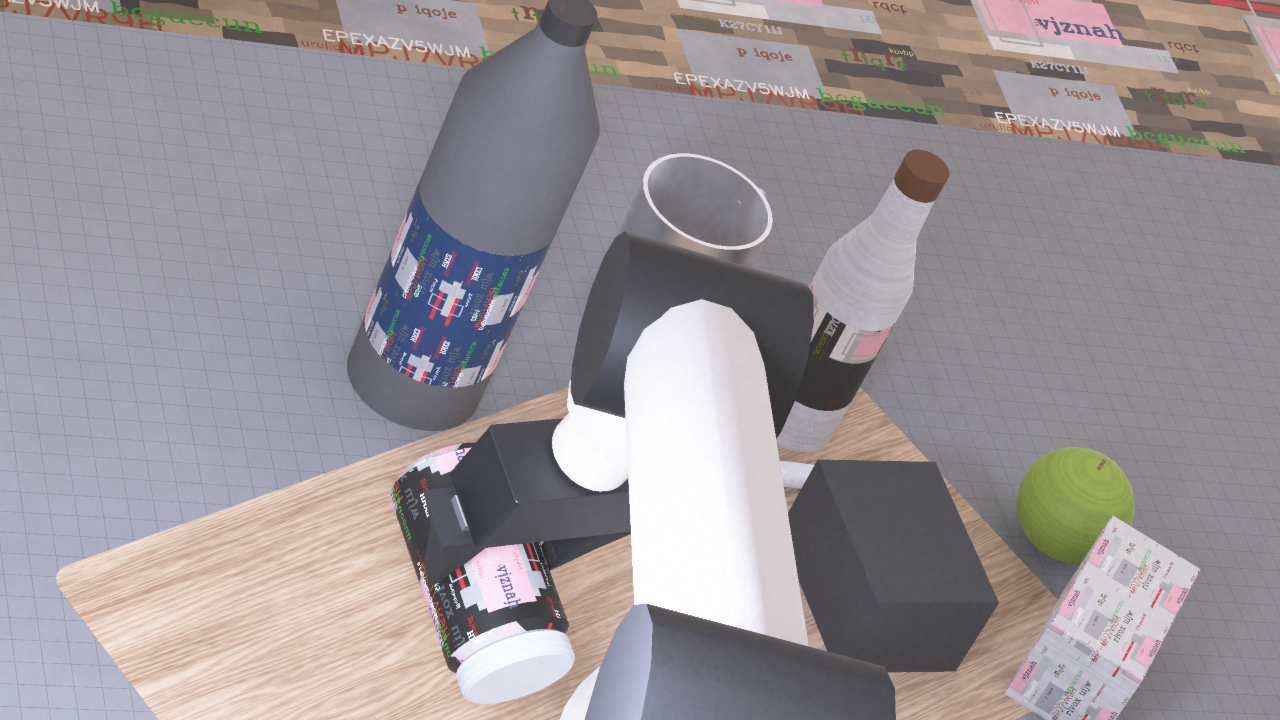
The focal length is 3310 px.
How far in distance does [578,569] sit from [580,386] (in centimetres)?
43.9

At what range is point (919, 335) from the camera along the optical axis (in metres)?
2.30

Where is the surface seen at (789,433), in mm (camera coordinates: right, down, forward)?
(98, 48, 2162)

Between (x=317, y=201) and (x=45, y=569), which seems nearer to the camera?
(x=45, y=569)

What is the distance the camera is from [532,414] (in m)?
2.11

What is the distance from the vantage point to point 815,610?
6.774 feet

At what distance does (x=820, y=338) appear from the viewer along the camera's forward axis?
211.1 cm

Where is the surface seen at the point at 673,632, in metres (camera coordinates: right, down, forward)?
(0.012, 0.098, 1.192)

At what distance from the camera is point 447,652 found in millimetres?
1763

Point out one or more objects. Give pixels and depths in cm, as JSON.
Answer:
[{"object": "bottle", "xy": [861, 300], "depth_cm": 208.2}, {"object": "jar", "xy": [486, 599], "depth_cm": 175.0}]

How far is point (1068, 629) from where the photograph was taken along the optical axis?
2034 mm

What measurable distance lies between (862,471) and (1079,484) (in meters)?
0.16

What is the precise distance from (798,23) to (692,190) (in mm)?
1434

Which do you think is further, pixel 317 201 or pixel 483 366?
pixel 317 201

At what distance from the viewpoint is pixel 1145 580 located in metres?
2.09

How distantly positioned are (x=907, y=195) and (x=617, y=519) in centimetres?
40.9

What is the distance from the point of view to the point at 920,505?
2.07m
